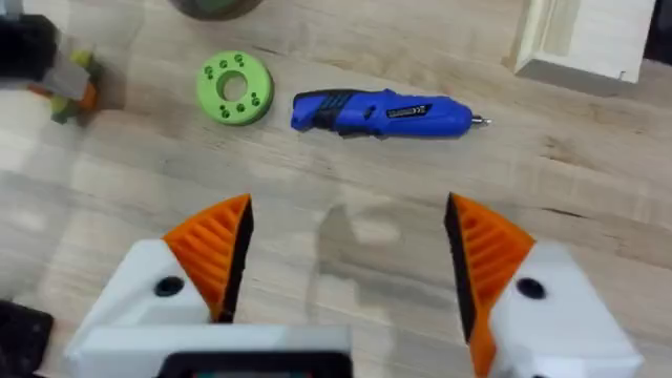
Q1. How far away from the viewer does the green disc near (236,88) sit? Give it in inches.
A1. About 18.6in

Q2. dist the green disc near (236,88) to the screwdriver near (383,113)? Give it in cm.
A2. About 18.6cm

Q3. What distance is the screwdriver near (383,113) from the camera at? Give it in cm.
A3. About 42.3cm

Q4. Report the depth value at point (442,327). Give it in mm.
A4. About 445mm

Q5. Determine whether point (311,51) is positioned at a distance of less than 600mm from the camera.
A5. Yes

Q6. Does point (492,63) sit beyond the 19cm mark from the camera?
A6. Yes

